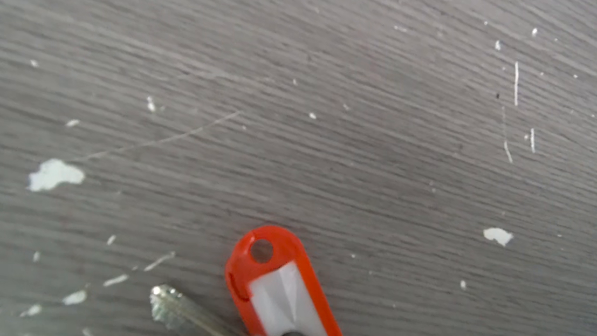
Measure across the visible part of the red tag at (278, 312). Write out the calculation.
Physical size ~ 2.1 cm
Opposite edges: (246, 326), (323, 293)
Apparent size = sqrt((323 - 246)**2 + (326 - 293)**2) = 84 px
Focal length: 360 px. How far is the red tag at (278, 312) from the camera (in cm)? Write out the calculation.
Depth = focal length * physical size / apparent size = 360 * 2.1 / 84 = 9.0 cm
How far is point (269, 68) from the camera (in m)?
0.11
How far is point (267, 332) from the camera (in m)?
0.09
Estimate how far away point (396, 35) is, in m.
0.12
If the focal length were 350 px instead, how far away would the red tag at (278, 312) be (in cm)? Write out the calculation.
Depth = focal length * physical size / apparent size = 350 * 2.1 / 84 = 8.8 cm
